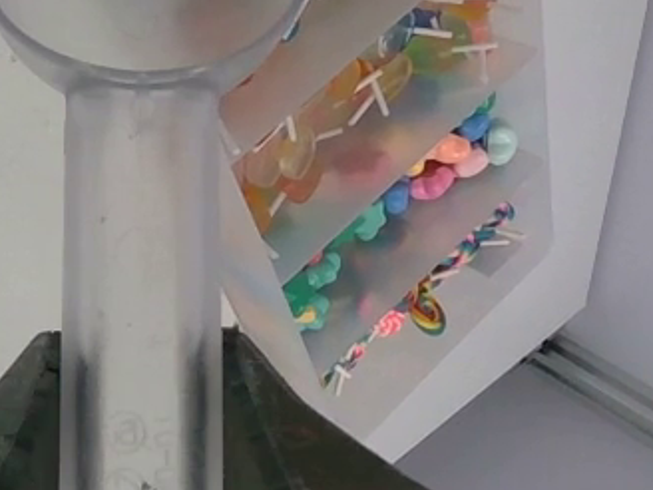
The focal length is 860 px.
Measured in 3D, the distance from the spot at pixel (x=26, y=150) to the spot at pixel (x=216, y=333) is 0.200 meters.
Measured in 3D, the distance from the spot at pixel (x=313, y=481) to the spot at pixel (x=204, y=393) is 0.045 meters.
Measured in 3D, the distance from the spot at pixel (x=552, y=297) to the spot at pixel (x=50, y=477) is 0.642 meters.
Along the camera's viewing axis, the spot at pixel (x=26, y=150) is 0.300 meters out.
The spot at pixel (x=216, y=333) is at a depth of 0.129 meters.
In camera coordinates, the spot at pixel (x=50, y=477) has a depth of 0.099 meters.
